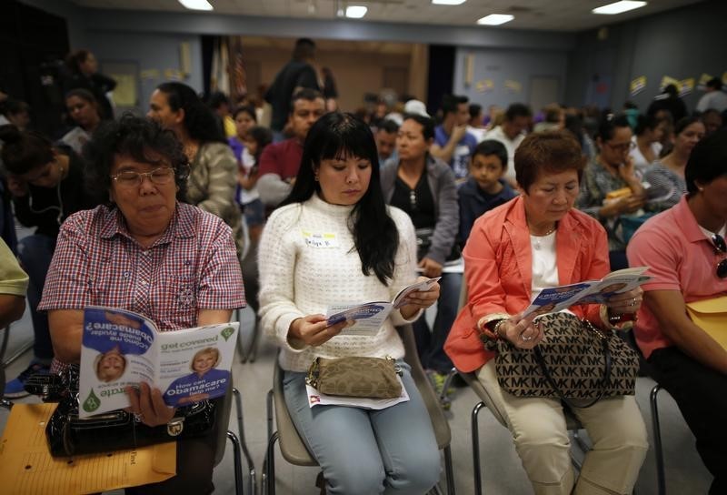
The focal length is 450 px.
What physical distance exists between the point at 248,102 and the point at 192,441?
7.55 metres

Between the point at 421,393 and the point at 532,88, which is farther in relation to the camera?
the point at 532,88

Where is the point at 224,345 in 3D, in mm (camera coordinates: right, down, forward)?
(-336, 237, 1086)

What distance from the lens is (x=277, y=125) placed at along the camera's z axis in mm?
4113

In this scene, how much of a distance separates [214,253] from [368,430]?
0.74 m

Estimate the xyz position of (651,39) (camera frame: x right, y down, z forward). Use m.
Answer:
(5.74, -4.14, 8.94)

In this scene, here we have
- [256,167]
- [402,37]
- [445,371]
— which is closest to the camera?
[445,371]

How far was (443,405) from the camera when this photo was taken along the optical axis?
2.39 metres

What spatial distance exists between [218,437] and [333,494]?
0.38m

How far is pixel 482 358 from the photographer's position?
5.38 ft

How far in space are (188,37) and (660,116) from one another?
9.58 metres

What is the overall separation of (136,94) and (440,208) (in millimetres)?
10148

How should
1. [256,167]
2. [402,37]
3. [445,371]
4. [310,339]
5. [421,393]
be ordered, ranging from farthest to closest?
[402,37]
[256,167]
[445,371]
[421,393]
[310,339]

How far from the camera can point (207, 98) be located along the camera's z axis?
9.48 m

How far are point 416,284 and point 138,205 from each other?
0.85 metres

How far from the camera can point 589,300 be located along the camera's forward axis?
1441mm

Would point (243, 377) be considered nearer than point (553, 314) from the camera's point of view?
No

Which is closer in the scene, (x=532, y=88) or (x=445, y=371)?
(x=445, y=371)

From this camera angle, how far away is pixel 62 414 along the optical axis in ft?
3.86

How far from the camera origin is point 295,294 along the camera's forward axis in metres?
1.62

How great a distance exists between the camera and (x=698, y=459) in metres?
2.10

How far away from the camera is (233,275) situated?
144cm

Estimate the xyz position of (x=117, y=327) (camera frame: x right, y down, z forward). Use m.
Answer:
(-0.55, 0.18, 0.99)
